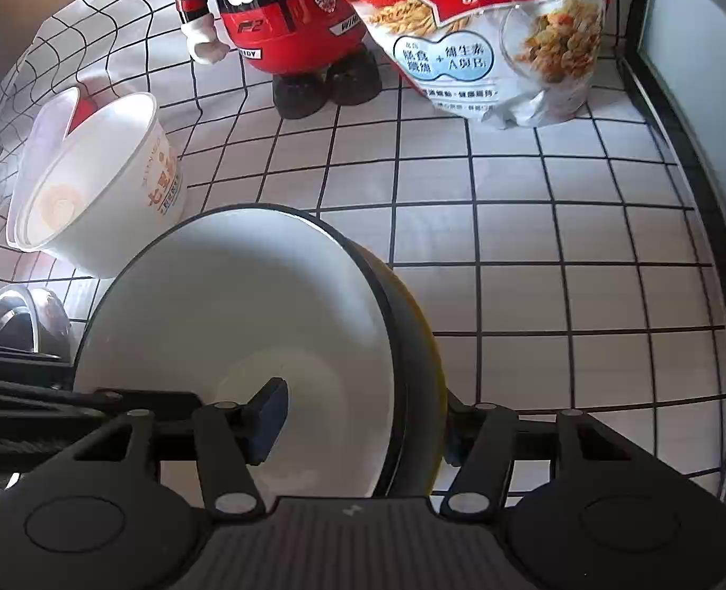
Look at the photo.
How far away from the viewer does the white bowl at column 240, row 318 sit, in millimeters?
154mm.

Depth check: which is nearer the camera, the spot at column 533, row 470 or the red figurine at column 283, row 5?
The spot at column 533, row 470.

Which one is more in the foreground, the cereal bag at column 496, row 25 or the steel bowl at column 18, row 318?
The cereal bag.

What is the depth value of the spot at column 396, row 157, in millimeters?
249mm.

